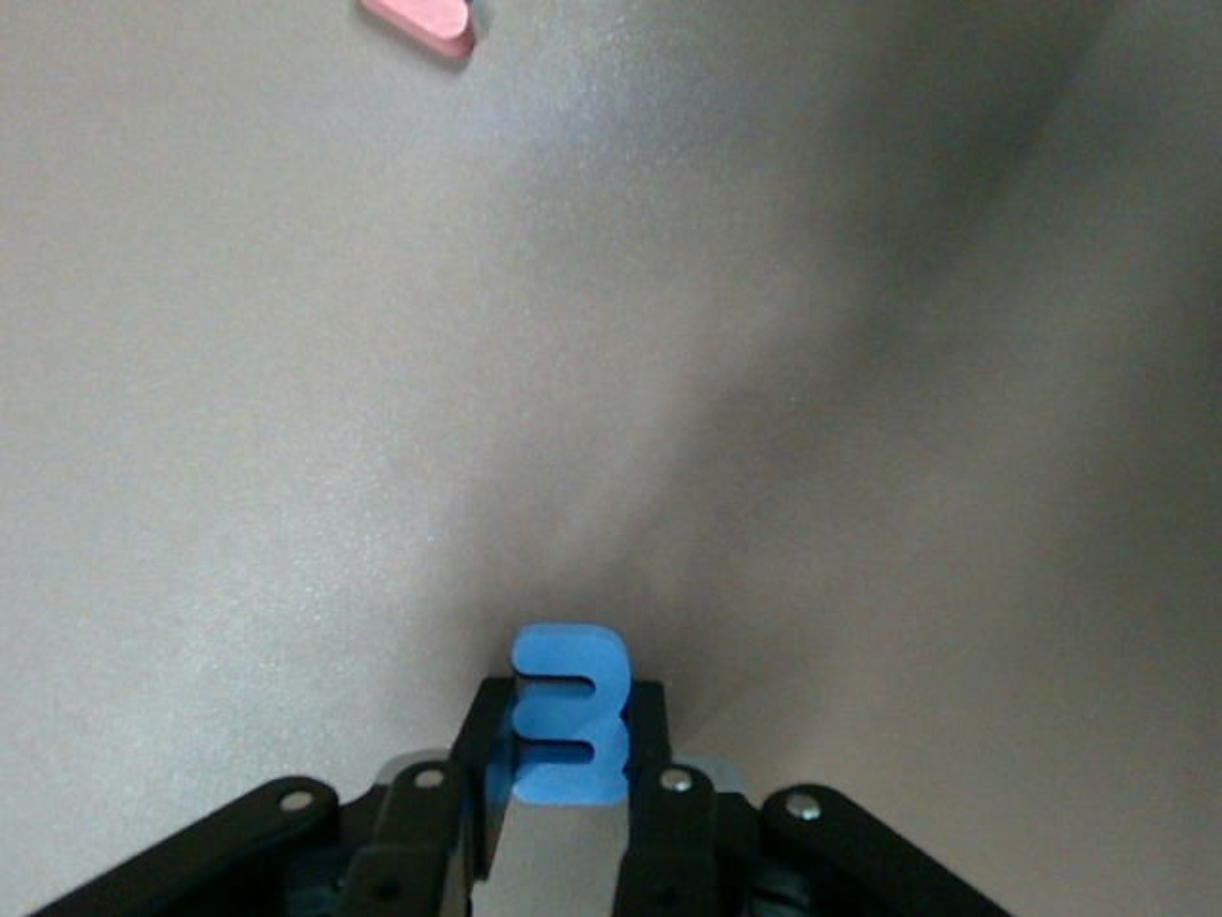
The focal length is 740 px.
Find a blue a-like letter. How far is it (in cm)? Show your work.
Pixel: (566, 717)
Edges: (571, 625), (571, 803)
Apparent size = 803 - 625 = 178 px
True size ≈ 3.6 cm
Depth = focal length · true size / apparent size = 740 · 3.6 / 178 = 15.0 cm
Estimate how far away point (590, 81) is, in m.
0.143
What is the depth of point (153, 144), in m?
0.142
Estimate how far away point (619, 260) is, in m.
0.147
